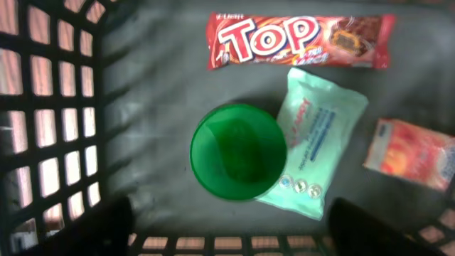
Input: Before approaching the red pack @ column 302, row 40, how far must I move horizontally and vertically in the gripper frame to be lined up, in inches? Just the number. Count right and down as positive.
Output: 3, -2
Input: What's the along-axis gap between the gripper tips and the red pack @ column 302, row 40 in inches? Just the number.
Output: 6
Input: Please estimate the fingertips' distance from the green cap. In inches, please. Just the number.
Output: 2
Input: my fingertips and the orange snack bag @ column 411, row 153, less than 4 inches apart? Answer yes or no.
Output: No
